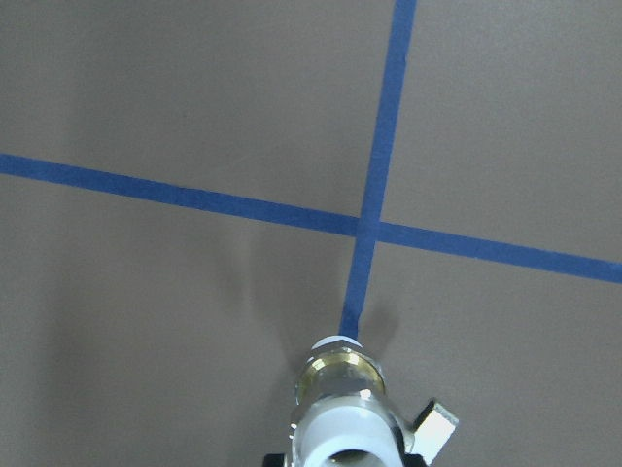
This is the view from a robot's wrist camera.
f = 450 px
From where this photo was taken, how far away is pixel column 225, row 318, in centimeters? about 23.1 centimeters
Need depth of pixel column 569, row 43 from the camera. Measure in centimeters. about 21.3 centimeters
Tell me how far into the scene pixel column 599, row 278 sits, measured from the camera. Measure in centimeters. about 22.3 centimeters
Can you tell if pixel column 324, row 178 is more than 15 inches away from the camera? no
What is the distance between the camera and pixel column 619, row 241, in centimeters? about 22.1 centimeters
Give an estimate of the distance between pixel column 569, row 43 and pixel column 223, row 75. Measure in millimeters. about 166 millimeters
